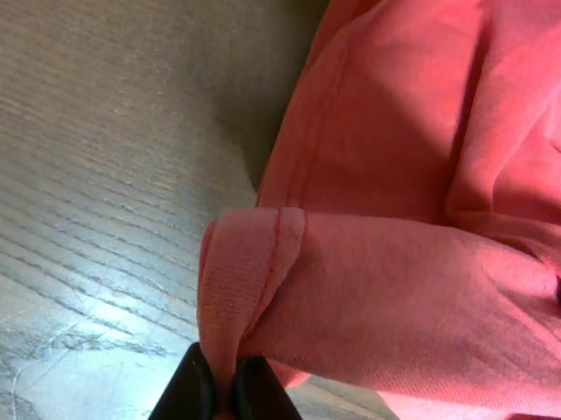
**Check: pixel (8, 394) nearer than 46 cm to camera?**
yes

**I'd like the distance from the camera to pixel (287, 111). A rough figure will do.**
19 cm

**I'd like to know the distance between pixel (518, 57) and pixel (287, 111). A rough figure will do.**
10 cm

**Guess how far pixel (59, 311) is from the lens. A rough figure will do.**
19 cm

